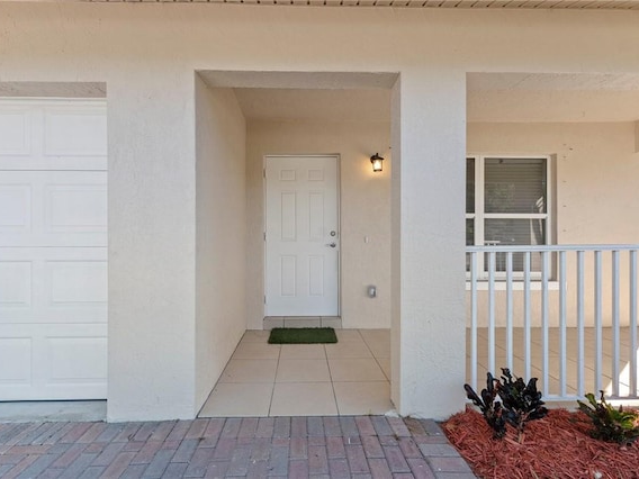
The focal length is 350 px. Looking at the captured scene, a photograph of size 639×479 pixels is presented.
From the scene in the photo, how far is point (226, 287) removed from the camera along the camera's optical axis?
10.1ft

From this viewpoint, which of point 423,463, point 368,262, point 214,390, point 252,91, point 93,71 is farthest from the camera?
point 368,262

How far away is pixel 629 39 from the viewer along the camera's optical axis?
2.28 meters

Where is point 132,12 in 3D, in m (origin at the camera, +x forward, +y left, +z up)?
(2.10, 1.16, 1.40)

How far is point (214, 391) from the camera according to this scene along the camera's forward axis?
2.51 m

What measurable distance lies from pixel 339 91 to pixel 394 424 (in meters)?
2.80

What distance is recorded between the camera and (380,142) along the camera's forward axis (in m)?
4.26

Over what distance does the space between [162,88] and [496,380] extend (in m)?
2.71

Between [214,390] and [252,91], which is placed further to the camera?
[252,91]

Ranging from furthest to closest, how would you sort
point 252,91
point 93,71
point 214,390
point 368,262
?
point 368,262 → point 252,91 → point 214,390 → point 93,71

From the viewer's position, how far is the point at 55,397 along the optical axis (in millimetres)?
2255

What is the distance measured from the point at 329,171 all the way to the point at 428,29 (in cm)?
226

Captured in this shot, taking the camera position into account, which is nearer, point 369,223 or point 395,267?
point 395,267

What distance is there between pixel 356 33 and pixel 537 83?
1.29 m

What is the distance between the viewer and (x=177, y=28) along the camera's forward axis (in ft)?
6.97

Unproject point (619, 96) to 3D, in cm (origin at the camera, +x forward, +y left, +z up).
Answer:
(354, -296, 142)

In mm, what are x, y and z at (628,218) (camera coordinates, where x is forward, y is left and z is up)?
(4386, -3781, 254)

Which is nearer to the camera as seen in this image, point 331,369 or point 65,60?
point 65,60

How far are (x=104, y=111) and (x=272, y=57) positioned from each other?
1.20 m

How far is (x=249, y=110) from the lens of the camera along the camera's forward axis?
3.76 metres

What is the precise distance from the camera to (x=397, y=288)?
2.27 metres

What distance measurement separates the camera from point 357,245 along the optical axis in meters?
4.23

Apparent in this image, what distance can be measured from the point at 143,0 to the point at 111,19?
229 mm
